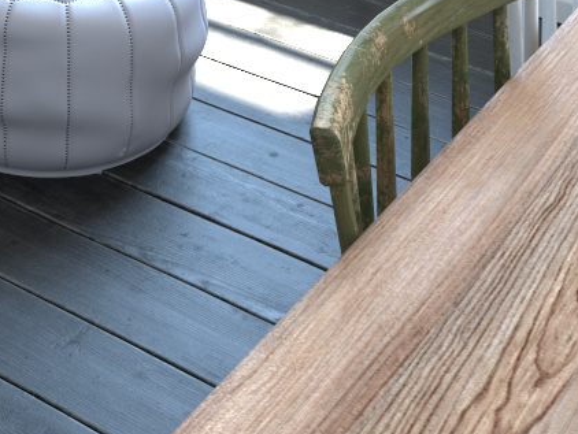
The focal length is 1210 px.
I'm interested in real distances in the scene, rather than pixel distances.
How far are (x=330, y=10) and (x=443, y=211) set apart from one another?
204 centimetres

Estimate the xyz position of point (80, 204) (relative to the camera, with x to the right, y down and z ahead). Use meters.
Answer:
(-0.38, -0.02, 2.18)

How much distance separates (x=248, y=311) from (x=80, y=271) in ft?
0.94

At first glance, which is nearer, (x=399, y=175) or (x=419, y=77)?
(x=419, y=77)

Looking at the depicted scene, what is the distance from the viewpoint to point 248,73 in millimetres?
2662

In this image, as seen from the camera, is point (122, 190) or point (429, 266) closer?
point (429, 266)

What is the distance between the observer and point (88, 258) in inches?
81.1

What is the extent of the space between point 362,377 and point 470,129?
347 mm

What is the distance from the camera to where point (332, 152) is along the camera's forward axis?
0.86m

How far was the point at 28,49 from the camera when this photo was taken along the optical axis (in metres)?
2.05

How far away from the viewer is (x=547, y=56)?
4.04 ft

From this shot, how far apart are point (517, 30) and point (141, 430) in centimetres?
78

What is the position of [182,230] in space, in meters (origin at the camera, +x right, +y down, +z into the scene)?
(-0.19, 0.02, 2.15)

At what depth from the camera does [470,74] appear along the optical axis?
108 inches

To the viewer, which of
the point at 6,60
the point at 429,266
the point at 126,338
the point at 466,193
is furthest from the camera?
the point at 6,60

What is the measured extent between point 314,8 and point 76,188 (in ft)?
3.21

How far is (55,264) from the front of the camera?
2.03 metres

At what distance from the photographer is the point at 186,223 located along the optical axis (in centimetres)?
217

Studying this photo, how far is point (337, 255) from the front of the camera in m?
2.14

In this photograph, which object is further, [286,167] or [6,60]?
[286,167]

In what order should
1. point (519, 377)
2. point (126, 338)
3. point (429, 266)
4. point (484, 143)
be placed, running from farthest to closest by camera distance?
1. point (126, 338)
2. point (484, 143)
3. point (429, 266)
4. point (519, 377)

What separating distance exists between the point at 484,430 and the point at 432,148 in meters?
1.70

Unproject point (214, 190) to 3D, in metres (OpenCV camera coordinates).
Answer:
(-0.14, -0.05, 2.26)
